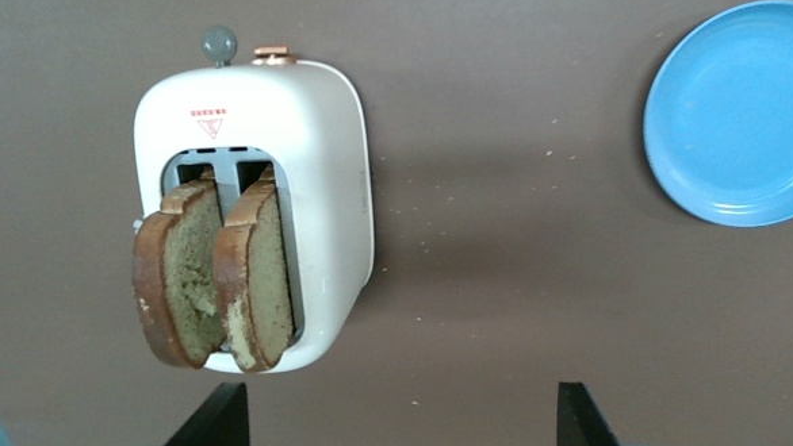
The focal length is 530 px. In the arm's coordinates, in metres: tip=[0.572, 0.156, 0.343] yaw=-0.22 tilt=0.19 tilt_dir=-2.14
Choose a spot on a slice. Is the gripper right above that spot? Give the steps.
Slice: at (172, 252)
Spot straight below the gripper: (450, 160)
Error right in the picture ≈ -0.151 m
Error up in the picture ≈ -0.006 m
Picture right, in the arm's axes = (cos(yaw), sin(yaw)) = (cos(-0.22), sin(-0.22)) = (0.976, -0.218)
Picture up, in the arm's axes = (-sin(yaw), cos(yaw)) = (0.218, 0.976)
Move = error right × picture right + error up × picture up = -0.151 × (0.976, -0.218) + (-0.006) × (0.218, 0.976) = (-0.149, 0.027) m
Goal = tip + move = (0.572, 0.156) + (-0.149, 0.027) = (0.423, 0.183) m
Length of the move = √((-0.149)² + 0.027²) = 0.151 m
Lined up (within 0.02 m)? 0.151 ≥ 0.02, so no
